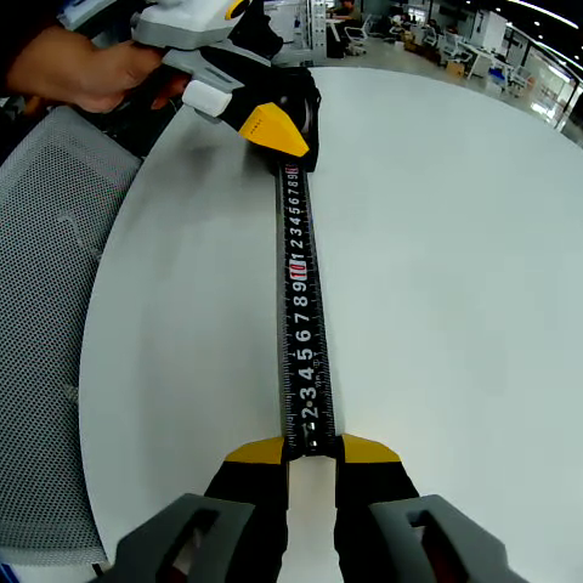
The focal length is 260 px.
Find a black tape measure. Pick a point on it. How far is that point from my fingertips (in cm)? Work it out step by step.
Where the fingertips would meet: pixel (322, 425), depth ≈ 12.5 cm
Black tape measure: pixel (306, 391), depth ≈ 11.5 cm
Ahead = object depth - fingertip depth = 11.5 - 12.5 = -1.0 cm
Right of the fingertips ≈ -0.8 cm
Down from the fingertips ≈ -2.3 cm
Distance = √(ahead² + right² + down²) = √((-1.0)² + (-0.8)² + (-2.3)²) = 2.6 cm
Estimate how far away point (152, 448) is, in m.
0.122
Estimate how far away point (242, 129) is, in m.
0.144
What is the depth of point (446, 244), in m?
0.162
